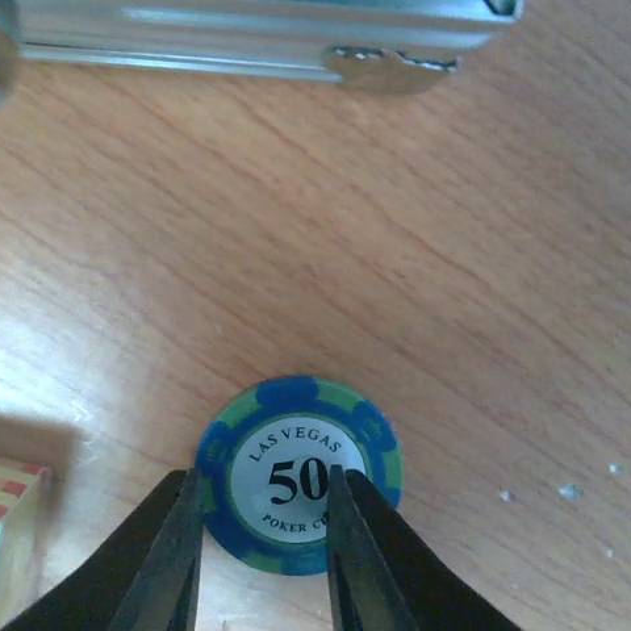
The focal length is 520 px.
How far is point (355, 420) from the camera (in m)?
0.096
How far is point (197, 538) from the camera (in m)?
0.082
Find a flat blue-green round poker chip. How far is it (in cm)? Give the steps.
Pixel: (297, 460)
Edge pixels: (217, 539), (371, 404)
Size in pixels = √((371 - 217)² + (539 - 404)²) = 205 px
Physical size ≈ 3.9 cm
Depth = focal length · physical size / size in pixels = 520 · 3.9 / 205 = 9.9 cm
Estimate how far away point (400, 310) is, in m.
0.096
